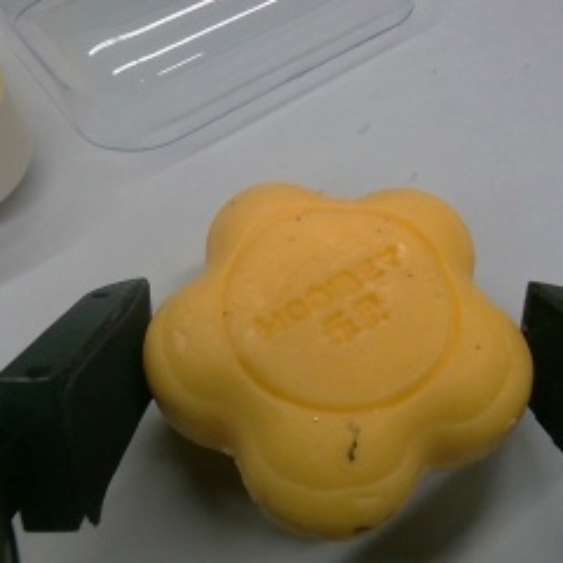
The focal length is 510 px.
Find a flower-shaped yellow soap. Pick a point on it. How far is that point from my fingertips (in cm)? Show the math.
Where the fingertips would meet: at (329, 315), depth ≈ 11.4 cm
Flower-shaped yellow soap: at (338, 362), depth ≈ 6.7 cm
Ahead = object depth - fingertip depth = 6.7 - 11.4 = -4.7 cm
Right of the fingertips ≈ -0.3 cm
Down from the fingertips ≈ 0.3 cm
Total distance = √(ahead² + right² + down²) = √((-4.7)² + (-0.3)² + 0.3²) = 4.7 cm
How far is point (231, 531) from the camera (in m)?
0.10
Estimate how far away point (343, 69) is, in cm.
16.4
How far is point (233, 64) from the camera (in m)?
0.17
